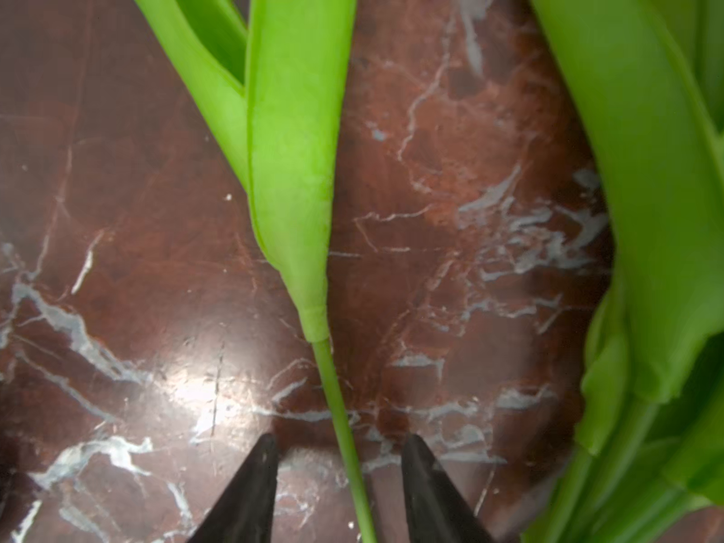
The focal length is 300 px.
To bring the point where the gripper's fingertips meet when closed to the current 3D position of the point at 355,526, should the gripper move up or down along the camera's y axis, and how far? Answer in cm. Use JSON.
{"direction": "down", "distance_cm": 3.1}

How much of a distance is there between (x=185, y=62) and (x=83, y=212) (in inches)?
1.96

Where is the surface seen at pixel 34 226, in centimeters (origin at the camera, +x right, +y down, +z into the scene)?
(-9.5, -1.2, 8.0)

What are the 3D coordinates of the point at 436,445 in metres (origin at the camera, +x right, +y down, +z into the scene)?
(0.024, 0.053, 0.102)

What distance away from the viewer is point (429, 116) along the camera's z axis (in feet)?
0.281

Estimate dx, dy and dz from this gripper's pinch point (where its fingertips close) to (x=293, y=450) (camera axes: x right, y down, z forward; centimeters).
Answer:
(-1.3, 0.4, 0.5)

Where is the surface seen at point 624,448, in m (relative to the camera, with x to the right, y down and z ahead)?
(0.068, 0.043, 0.086)

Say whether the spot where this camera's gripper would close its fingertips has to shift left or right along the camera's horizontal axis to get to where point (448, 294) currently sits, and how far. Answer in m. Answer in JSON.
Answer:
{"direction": "right", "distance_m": 0.035}

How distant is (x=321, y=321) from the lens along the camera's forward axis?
81mm

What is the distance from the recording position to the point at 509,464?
105mm

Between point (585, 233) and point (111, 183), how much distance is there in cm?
13.7

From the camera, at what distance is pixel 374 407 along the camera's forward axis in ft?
0.321

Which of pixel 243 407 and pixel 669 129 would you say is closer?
pixel 669 129

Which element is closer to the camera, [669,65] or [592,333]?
[669,65]

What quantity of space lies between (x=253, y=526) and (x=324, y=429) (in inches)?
1.31

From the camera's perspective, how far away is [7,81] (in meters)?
0.074

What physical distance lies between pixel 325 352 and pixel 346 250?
0.095 ft

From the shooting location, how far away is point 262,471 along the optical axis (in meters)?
0.075

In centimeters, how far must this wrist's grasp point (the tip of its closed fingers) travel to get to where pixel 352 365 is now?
2.4

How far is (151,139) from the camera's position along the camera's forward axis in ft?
0.262

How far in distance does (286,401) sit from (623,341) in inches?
3.75

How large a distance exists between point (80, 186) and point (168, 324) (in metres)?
0.044

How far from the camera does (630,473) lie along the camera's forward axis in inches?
3.52

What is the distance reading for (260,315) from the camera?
3.55 inches
